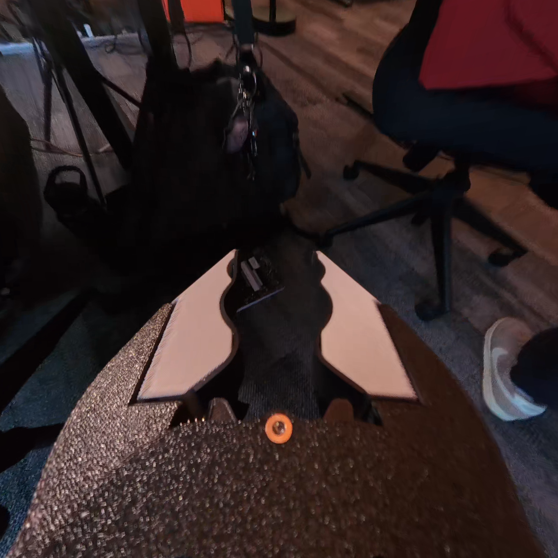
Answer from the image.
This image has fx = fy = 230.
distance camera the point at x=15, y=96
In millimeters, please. 1142
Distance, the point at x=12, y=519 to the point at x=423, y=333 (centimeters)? 102.3
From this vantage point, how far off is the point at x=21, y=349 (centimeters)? 43.0
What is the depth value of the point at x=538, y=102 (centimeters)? 33.6
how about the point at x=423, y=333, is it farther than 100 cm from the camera nope
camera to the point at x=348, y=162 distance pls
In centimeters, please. 105.5
